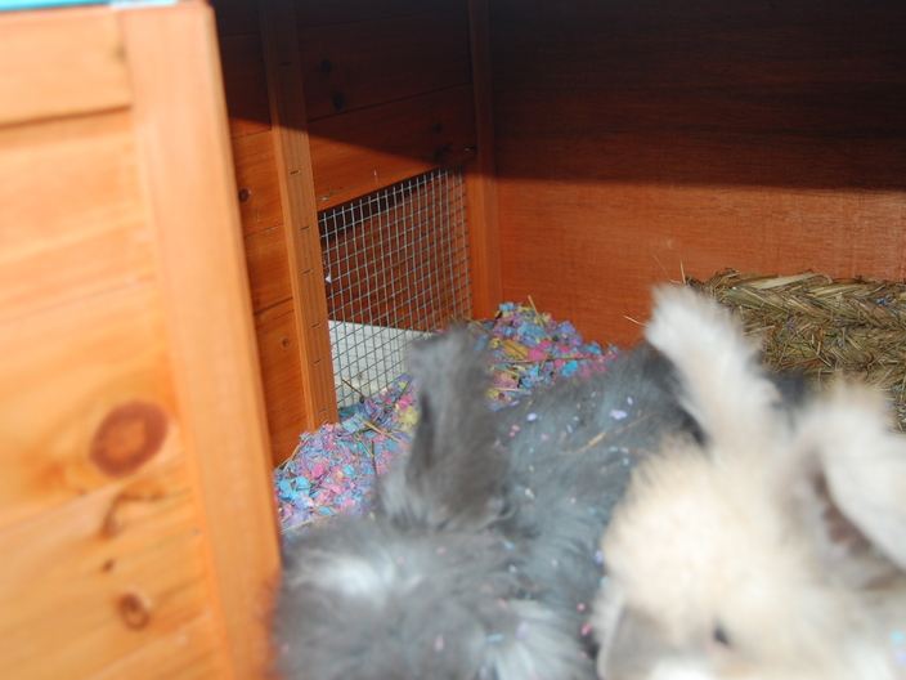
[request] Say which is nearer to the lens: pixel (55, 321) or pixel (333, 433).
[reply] pixel (55, 321)
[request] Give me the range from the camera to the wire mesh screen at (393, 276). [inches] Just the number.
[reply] 42.5
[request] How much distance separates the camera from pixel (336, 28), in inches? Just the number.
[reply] 37.0
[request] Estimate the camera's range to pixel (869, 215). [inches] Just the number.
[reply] 39.1
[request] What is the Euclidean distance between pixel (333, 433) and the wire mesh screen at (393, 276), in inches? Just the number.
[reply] 6.5
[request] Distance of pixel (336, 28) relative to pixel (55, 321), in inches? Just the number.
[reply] 16.7
